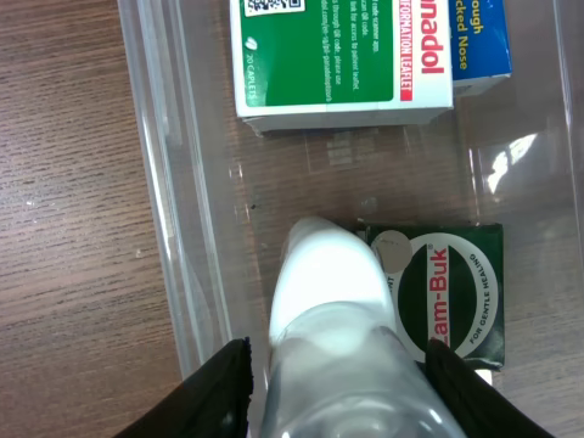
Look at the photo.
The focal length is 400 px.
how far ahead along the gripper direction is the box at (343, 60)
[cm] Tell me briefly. About 2.5 centimetres.
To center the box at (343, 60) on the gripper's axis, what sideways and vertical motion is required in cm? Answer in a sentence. 0.2 centimetres to the right and 6.5 centimetres up should do it.
